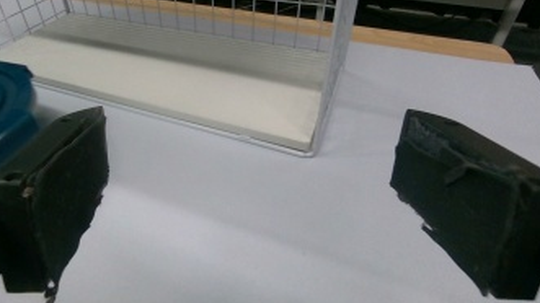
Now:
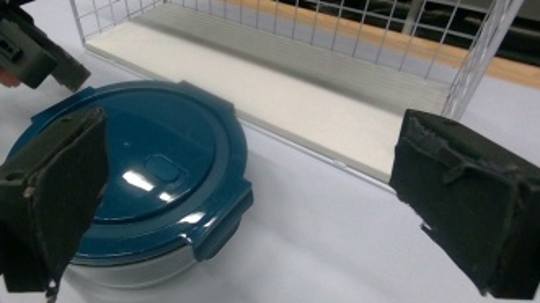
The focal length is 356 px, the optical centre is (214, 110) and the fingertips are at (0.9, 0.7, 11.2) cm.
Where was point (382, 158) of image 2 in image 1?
[283, 126]
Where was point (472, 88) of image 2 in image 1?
[343, 53]
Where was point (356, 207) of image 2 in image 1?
[263, 174]
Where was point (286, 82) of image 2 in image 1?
[191, 71]
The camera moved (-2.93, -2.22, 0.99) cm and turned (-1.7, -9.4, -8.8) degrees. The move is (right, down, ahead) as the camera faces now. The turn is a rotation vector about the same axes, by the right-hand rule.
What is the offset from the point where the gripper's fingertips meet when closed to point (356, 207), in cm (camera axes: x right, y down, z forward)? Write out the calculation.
In image 1: (263, 174)
Lens distortion: small
Corrected for the turn = (263, 174) rotated by (1.7, 9.4, 8.8) degrees = (314, 177)
Shift in x = 314 − 356 = -42 px
Pixels from centre = 314 − 214 = 100 px
Depth = (focal length × move right − pixels from centre × move ahead) / shift = (356 × (-2.93) − 100 × 0.99) / (-42) = (-1043.08 − 99) / (-42) = -1142.08 / (-42) = 27.2 cm
Right of the camera = (x − centre x) × depth / focal length = (356 − 214) × 27.2 / 356 = 10.8 cm
Down from the camera = (y − centre y) × depth / focal length = (207 − 110) × 27.2 / 356 = 7.4 cm
From the fingertips = (right, down, depth) − fingertips = (10.8, 7.4, 27.2) − (0.9, 0.7, 11.2) = (9.9, 6.7, 16.0) cm
Between the fingers? no
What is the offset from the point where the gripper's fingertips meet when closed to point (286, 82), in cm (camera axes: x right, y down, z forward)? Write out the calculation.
In image 1: (191, 71)
Lens distortion: small
Corrected for the turn = (191, 71) rotated by (1.7, 9.4, 8.8) degrees = (256, 62)
Shift in x = 256 − 286 = -30 px
Pixels from centre = 256 − 214 = 42 px
Depth = (focal length × move right − pixels from centre × move ahead) / shift = (356 × (-2.93) − 42 × 0.99) / (-30) = (-1043.08 − 41.58) / (-30) = -1084.66 / (-30) = 36.2 cm
Right of the camera = (x − centre x) × depth / focal length = (286 − 214) × 36.2 / 356 = 7.3 cm
Down from the camera = (y − centre y) × depth / focal length = (82 − 110) × 36.2 / 356 = -2.8 cm
From the fingertips = (right, down, depth) − fingertips = (7.3, -2.8, 36.2) − (0.9, 0.7, 11.2) = (6.4, -3.5, 25.0) cm
Between the fingers? no
